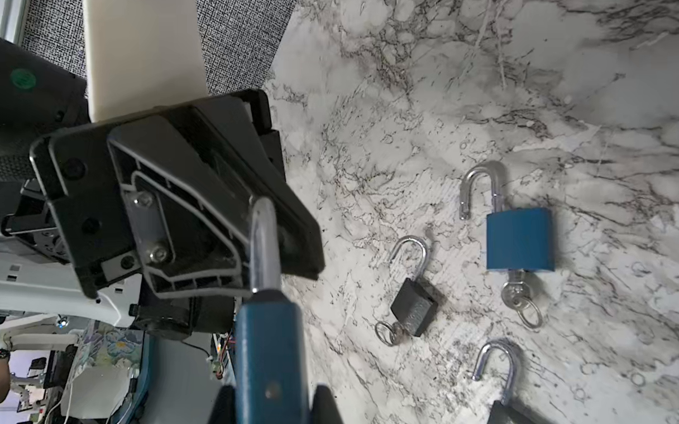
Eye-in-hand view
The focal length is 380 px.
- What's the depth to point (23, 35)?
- 19.3 in.
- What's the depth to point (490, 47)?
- 12.0 in.
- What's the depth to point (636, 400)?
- 8.0 in.
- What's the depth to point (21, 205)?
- 9.2 in.
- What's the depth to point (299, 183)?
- 18.9 in.
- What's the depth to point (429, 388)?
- 11.2 in.
